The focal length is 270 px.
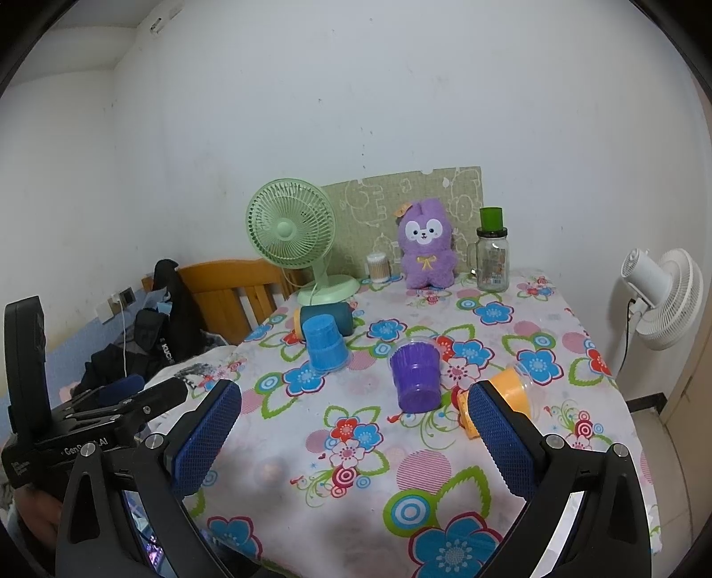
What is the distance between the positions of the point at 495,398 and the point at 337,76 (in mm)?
819

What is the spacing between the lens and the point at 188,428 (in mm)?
71

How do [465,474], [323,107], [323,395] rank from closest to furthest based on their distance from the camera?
[465,474]
[323,395]
[323,107]

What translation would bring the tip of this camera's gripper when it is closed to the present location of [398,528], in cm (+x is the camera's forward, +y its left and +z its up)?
(6.3, -4.1, -17.5)

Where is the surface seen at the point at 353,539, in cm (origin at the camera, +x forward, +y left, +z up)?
(18.8, 0.0, -22.3)

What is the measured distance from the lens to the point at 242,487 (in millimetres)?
256

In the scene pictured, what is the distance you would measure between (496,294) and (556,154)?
0.426m

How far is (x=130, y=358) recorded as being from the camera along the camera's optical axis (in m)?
0.848

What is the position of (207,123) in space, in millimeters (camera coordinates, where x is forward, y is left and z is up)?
(715, 523, 644)

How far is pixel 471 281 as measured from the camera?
64.6cm

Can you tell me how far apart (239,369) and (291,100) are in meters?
0.737

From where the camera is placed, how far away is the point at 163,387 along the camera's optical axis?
0.141 meters

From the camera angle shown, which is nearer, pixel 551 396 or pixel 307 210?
pixel 551 396

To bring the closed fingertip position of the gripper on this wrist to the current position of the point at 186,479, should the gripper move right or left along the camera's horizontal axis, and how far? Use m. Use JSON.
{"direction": "left", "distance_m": 0.052}

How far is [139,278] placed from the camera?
1209 millimetres

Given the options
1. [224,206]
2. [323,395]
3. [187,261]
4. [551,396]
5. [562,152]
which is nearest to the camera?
[551,396]

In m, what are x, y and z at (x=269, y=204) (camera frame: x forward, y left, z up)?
(0.571, 0.191, 0.226)

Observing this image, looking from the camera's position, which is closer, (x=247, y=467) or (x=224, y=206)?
(x=247, y=467)

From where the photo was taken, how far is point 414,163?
630mm

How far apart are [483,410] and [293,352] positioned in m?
0.463

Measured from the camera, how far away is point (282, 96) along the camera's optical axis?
0.622 metres

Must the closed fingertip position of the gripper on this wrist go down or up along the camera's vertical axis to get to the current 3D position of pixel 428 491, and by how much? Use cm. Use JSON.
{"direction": "down", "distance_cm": 15.3}

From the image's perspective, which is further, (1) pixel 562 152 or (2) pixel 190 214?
(2) pixel 190 214

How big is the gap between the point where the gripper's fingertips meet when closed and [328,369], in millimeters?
315

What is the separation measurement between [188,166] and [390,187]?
0.777 metres

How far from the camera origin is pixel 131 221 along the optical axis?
1042 millimetres

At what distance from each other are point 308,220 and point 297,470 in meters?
0.483
